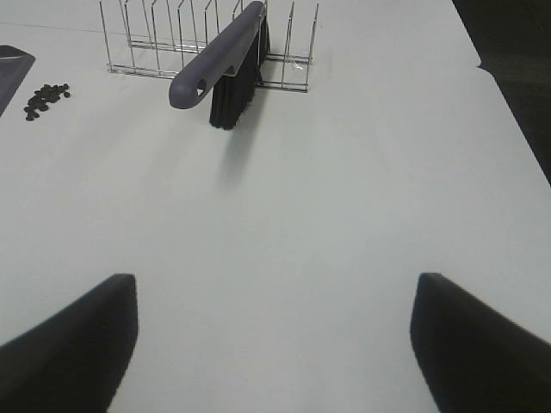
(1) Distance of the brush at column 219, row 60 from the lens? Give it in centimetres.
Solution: approx. 45.1cm
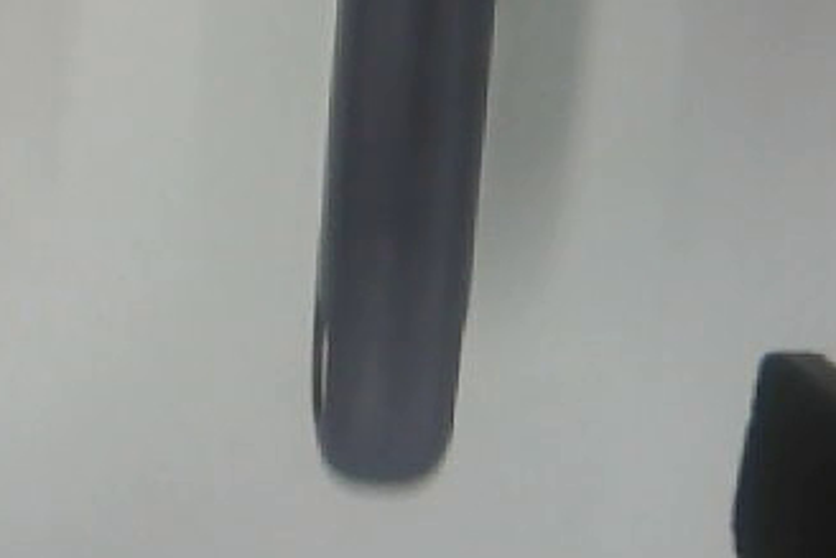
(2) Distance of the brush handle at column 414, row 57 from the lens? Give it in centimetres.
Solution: approx. 21.1cm
